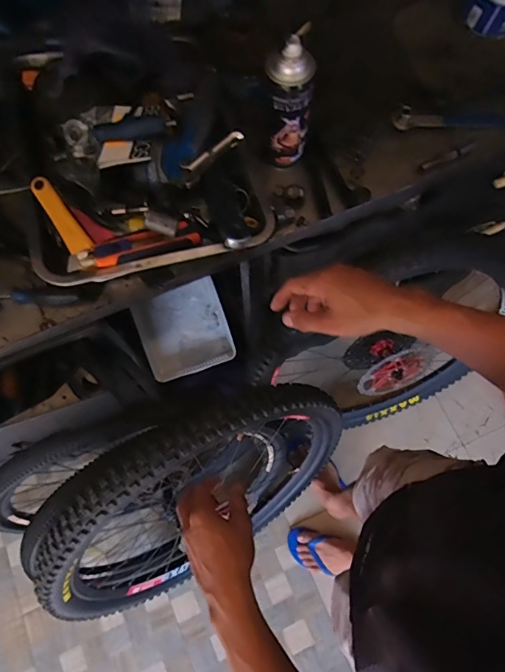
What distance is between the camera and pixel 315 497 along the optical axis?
1310 mm

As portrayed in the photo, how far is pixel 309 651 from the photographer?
48.72 inches

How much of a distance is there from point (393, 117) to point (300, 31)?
0.22 metres

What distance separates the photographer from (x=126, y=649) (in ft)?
4.01

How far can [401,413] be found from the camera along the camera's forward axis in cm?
137.6

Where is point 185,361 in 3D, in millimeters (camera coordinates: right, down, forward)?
(-202, 76, 1325)

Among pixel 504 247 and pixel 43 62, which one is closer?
pixel 43 62

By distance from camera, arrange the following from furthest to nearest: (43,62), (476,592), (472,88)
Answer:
(472,88) → (43,62) → (476,592)

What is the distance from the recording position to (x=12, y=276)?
621 mm

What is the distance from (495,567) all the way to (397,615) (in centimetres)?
10.3

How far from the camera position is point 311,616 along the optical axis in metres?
1.26

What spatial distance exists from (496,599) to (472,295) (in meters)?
0.91

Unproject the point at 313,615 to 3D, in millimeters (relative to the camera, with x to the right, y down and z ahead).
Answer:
(175, 799, 1259)

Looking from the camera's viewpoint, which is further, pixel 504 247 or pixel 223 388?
pixel 223 388

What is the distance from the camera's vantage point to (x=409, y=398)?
1348mm

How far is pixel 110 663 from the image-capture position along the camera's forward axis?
1219mm

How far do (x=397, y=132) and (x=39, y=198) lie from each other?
1.734 feet

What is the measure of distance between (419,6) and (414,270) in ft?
1.44

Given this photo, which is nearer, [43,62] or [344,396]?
[43,62]

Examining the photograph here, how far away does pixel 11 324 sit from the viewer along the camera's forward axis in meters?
0.62

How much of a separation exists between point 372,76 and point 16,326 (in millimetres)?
667

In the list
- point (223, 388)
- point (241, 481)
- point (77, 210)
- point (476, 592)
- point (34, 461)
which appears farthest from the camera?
point (223, 388)

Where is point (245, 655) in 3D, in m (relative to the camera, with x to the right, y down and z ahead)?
(-0.006, 0.294, 0.406)
